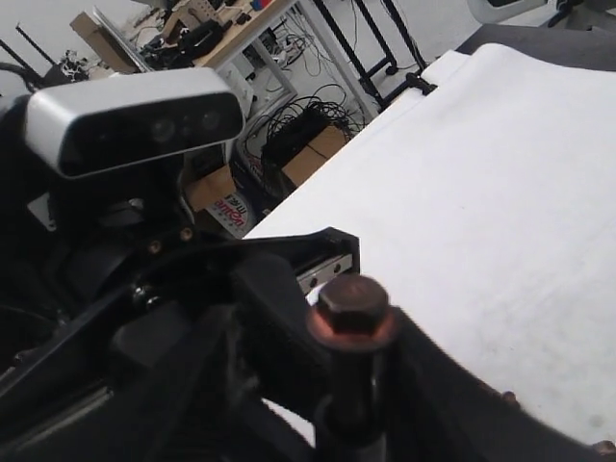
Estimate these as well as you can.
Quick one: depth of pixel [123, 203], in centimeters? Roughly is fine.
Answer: 18
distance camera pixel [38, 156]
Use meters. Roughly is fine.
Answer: 0.16
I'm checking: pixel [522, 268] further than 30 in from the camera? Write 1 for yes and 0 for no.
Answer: 0
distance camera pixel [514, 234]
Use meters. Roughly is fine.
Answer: 0.45
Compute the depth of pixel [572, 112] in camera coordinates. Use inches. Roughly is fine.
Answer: 20
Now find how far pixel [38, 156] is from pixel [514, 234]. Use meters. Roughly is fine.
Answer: 0.41
